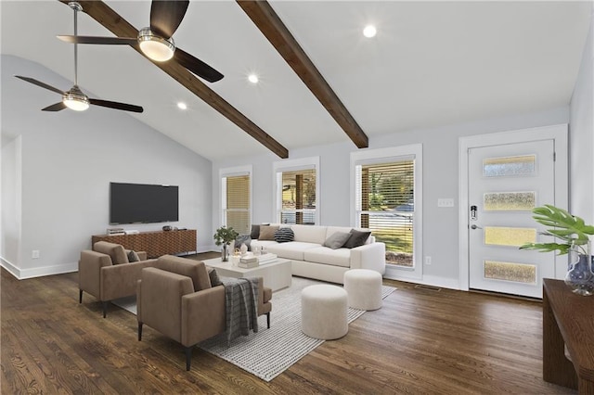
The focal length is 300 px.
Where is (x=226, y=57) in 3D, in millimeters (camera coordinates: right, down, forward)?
(-972, -1950, 4133)

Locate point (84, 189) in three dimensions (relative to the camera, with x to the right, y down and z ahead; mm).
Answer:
(-4147, -154, 5828)

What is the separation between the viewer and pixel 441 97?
4055 millimetres

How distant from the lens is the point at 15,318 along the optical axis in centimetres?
332

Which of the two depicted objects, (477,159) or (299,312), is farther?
(477,159)

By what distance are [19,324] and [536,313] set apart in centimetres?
569

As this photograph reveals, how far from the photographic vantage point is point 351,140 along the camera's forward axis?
217 inches

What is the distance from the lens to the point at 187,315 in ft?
7.53

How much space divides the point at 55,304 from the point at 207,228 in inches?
171

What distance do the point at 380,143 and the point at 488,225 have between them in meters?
2.11

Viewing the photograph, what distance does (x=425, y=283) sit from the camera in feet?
15.5

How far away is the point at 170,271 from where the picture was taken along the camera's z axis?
2666 millimetres

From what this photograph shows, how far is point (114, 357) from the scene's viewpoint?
250cm

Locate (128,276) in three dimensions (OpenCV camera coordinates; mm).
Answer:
(-2038, 960, 3605)

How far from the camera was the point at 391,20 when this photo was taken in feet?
10.0

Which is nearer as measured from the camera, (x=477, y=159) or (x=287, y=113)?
(x=477, y=159)

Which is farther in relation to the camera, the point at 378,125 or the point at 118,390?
the point at 378,125

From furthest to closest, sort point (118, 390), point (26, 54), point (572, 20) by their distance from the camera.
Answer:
point (26, 54), point (572, 20), point (118, 390)

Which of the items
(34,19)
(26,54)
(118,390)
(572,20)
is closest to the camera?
(118,390)

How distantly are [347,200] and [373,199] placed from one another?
1.61ft

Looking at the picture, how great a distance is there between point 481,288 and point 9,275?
777 cm

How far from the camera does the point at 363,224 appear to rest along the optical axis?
18.4ft

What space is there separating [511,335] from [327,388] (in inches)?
80.5
